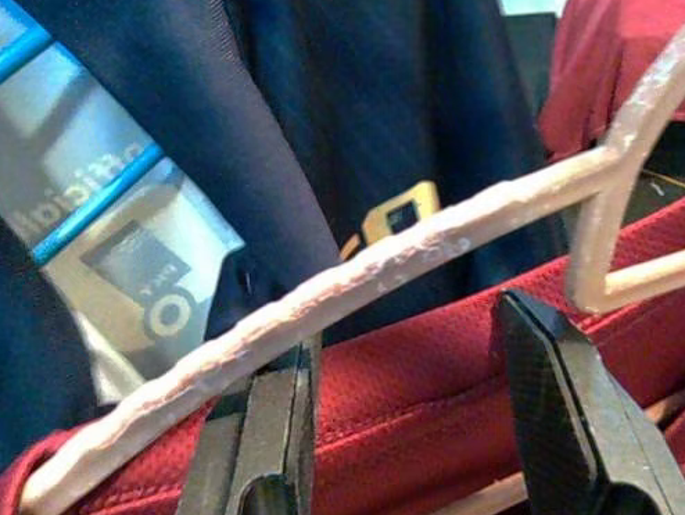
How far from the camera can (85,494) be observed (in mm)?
88

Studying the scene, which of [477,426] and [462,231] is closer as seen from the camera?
[462,231]

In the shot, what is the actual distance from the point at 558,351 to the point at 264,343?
1.69 inches

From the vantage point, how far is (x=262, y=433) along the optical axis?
0.074 m

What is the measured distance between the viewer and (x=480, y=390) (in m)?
0.107

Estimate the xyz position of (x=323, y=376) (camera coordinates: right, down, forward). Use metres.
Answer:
(-0.003, 0.021, 0.102)

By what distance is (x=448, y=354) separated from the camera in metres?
0.105

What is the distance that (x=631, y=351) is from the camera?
118mm

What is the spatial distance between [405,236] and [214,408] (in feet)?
0.118

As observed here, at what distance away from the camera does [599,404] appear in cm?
7.5

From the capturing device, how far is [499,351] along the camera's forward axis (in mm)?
106

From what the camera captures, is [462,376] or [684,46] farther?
[462,376]

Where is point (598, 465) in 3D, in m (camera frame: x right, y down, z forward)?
(0.032, 0.026, 0.069)

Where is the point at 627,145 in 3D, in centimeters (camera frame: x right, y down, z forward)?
(4.0, -1.6, 7.6)

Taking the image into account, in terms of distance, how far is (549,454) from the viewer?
0.265 feet

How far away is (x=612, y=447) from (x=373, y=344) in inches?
1.76

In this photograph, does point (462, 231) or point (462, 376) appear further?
point (462, 376)

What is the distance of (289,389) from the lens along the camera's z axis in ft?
0.258

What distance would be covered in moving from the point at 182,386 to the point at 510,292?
5.7 cm

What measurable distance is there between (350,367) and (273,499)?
3.6 cm
